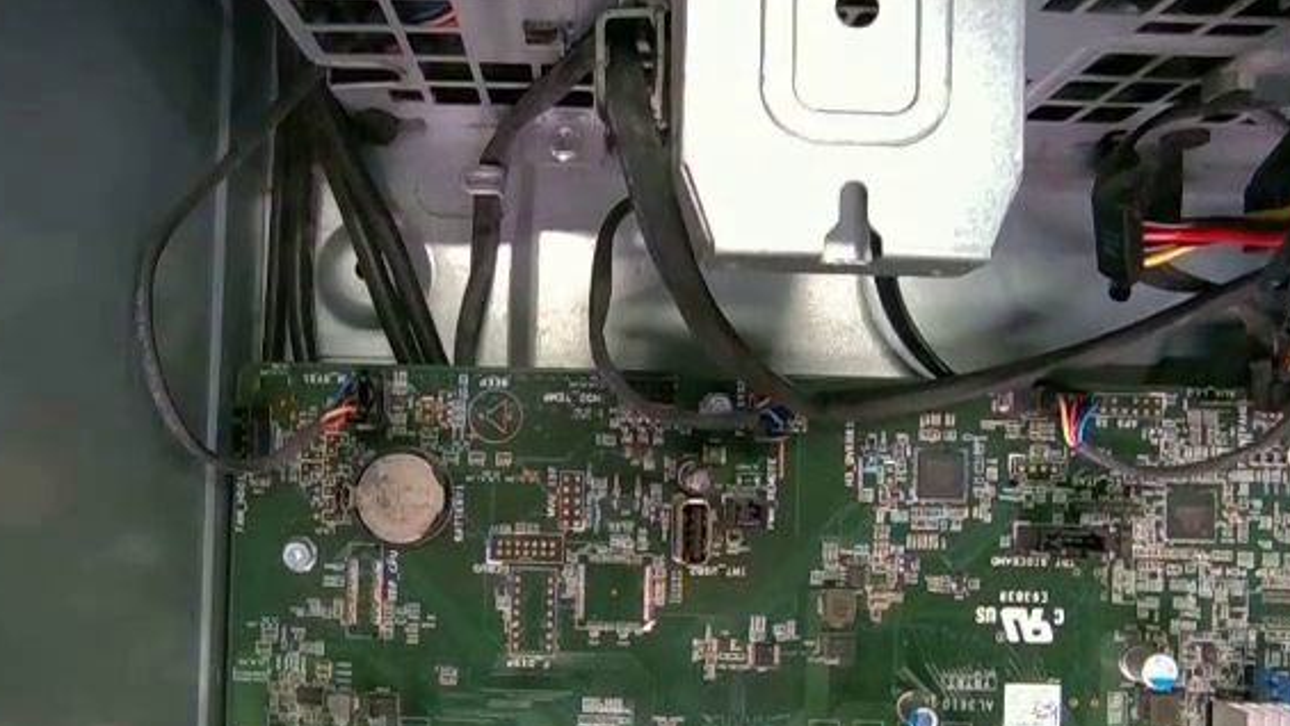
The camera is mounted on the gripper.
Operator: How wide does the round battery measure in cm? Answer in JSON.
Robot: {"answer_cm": 2}
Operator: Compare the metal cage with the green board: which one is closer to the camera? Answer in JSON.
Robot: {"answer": "metal cage"}
